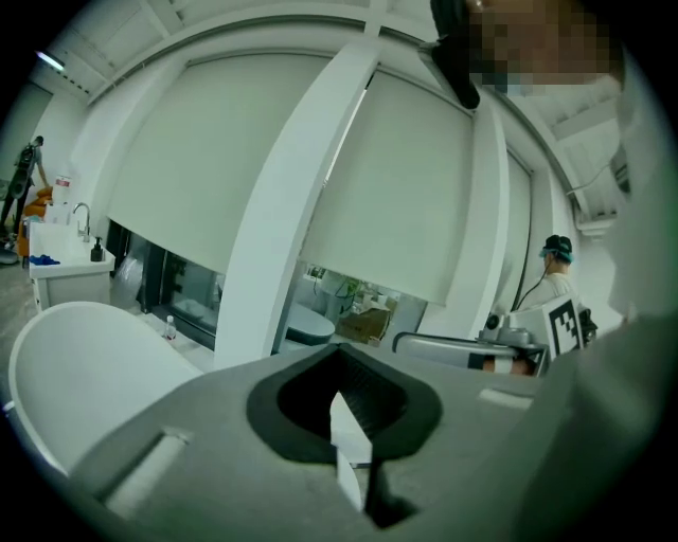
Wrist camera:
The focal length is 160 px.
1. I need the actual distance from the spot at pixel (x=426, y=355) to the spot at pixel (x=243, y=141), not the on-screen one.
40.9 in
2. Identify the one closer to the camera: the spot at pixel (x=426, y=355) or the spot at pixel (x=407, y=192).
the spot at pixel (x=426, y=355)
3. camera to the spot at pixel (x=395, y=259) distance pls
28.5 in
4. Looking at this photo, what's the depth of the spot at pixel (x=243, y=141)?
23.9 in
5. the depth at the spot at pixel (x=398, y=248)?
28.4 in
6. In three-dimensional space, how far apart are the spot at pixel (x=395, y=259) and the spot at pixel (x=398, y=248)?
2.3 in
